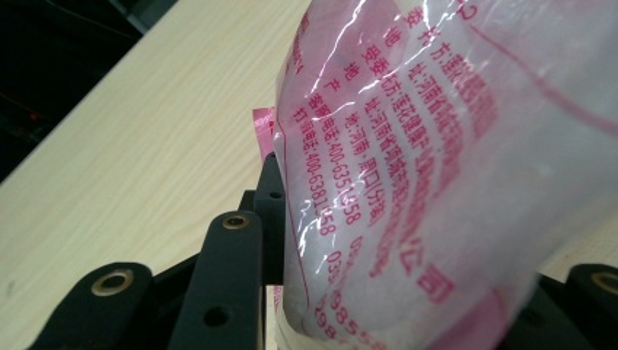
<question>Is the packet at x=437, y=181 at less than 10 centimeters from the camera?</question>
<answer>yes</answer>
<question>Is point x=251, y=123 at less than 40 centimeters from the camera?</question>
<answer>yes</answer>
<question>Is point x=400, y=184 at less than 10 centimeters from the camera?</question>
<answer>yes</answer>
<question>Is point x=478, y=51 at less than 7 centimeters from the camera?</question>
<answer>no</answer>
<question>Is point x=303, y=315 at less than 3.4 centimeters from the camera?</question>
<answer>no</answer>
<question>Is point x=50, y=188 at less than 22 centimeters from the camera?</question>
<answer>no</answer>
